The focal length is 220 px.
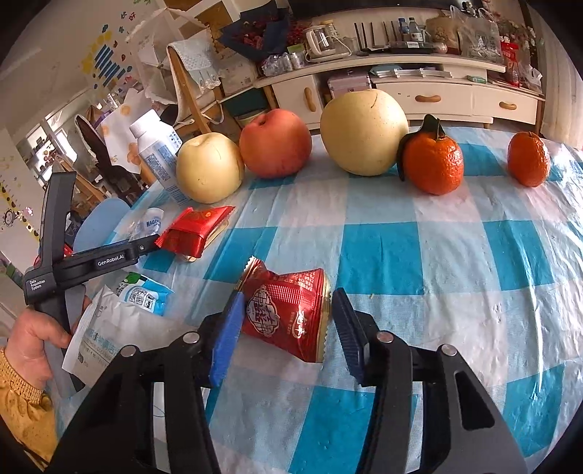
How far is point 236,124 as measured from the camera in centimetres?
141.1

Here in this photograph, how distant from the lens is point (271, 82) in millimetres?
1001

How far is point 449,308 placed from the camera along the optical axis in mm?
97

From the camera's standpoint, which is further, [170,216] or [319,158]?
[170,216]

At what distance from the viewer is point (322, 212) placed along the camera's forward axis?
0.596 ft

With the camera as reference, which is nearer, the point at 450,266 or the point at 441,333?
the point at 441,333

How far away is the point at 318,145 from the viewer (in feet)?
0.842

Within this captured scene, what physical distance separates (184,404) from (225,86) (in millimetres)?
1597

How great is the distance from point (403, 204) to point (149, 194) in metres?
0.433

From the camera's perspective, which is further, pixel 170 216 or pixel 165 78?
pixel 165 78

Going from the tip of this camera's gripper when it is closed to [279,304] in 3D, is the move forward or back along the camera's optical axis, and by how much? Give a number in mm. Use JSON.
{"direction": "back", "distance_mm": 21}

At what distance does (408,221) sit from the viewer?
146 millimetres

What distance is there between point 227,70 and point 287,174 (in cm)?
140.5

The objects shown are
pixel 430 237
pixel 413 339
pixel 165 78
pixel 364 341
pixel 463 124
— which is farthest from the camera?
pixel 165 78

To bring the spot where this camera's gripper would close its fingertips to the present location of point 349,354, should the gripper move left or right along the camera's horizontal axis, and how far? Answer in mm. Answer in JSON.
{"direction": "right", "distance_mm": 24}

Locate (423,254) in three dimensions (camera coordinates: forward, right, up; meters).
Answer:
(0.125, 0.087, -0.011)

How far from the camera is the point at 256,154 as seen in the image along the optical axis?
0.687 feet

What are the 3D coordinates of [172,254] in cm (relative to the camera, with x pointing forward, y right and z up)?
(21.9, -12.5, -1.8)

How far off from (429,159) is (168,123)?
4.898 feet

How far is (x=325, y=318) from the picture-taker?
0.355 ft

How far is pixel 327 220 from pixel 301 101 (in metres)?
1.156

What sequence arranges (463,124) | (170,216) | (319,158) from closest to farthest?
1. (319,158)
2. (170,216)
3. (463,124)

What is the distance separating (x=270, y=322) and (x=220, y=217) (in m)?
0.098

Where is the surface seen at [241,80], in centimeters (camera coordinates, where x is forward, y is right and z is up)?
(113.5, -29.3, 99.3)

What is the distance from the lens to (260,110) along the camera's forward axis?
1239 millimetres

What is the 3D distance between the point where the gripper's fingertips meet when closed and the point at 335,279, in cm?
3.2

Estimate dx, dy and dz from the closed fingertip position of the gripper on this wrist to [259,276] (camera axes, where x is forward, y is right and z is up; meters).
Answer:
(0.001, -0.018, 0.014)
